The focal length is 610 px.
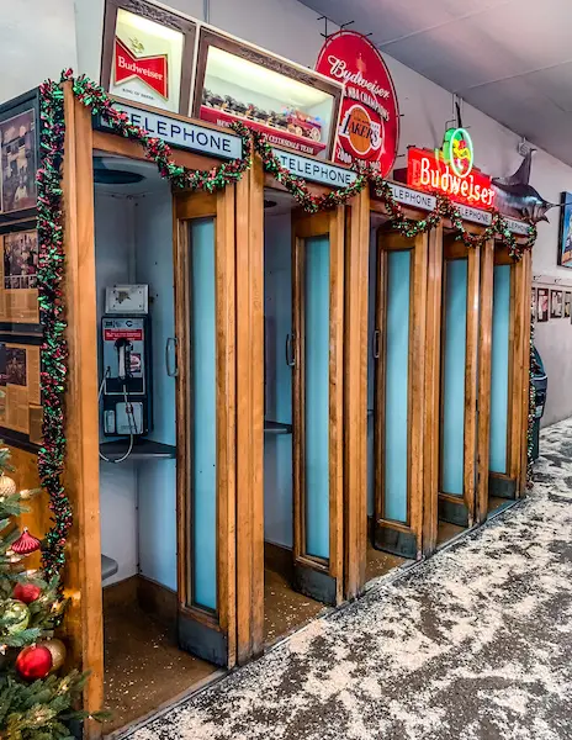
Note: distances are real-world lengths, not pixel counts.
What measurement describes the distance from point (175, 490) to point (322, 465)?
1.00 metres

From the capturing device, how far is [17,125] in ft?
8.14

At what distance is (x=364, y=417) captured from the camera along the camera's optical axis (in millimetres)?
3959

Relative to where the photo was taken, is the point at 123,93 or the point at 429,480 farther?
the point at 429,480

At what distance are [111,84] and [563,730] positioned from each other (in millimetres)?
3427

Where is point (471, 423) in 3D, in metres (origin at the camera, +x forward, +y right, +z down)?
(5.29, 1.60, 0.46)

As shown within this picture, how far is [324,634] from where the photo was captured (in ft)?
11.6

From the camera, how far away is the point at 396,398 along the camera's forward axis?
482 centimetres

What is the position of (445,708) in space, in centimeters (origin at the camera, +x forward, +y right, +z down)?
(287, 74, 158)

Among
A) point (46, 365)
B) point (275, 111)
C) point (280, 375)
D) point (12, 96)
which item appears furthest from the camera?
point (280, 375)

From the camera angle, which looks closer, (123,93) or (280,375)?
(123,93)

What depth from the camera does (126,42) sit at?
2.62m

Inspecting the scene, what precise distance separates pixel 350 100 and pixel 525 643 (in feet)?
12.2

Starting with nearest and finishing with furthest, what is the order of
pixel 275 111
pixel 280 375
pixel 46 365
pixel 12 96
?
pixel 46 365 < pixel 12 96 < pixel 275 111 < pixel 280 375

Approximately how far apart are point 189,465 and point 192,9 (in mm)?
2754

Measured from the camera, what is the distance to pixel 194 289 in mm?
3287

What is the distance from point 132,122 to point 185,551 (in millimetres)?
2198

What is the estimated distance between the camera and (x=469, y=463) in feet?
17.4

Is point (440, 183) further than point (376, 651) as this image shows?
Yes

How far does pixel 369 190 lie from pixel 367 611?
2639 mm

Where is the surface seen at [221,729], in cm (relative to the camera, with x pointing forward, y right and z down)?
(271, -29, 159)

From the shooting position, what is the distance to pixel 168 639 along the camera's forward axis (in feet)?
11.5

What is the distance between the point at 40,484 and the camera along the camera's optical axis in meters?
2.56
